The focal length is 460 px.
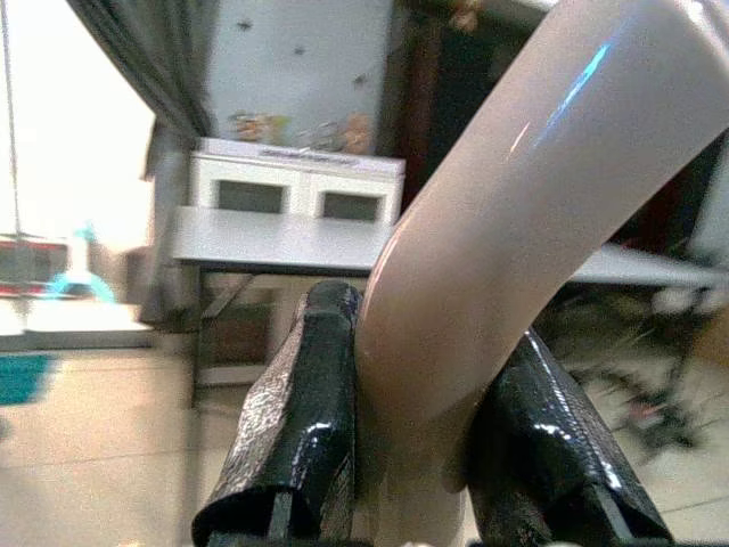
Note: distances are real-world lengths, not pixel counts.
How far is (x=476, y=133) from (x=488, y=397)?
1.41 inches

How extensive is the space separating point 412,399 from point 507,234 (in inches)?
1.00

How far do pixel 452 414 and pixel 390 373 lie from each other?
0.035ft

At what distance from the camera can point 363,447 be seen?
6.9 cm

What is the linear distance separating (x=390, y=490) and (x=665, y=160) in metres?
0.060

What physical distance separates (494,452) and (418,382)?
0.54 inches

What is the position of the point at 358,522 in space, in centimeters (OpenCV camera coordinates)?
(-0.1, 4.1, 7.5)

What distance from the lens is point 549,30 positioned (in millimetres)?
60

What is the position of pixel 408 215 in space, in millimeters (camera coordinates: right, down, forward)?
(6, -7, 65)

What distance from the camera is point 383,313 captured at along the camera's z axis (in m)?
0.062

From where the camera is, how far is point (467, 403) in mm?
63

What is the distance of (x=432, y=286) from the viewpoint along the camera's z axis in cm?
5.8

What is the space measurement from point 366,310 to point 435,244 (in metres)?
0.014

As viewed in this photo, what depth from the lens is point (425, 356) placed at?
0.199 ft

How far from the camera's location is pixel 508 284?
5.8 centimetres

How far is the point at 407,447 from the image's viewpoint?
0.067m

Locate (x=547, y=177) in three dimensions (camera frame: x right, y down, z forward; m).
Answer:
(0.022, -0.011, 0.055)

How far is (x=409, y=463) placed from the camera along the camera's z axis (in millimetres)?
68
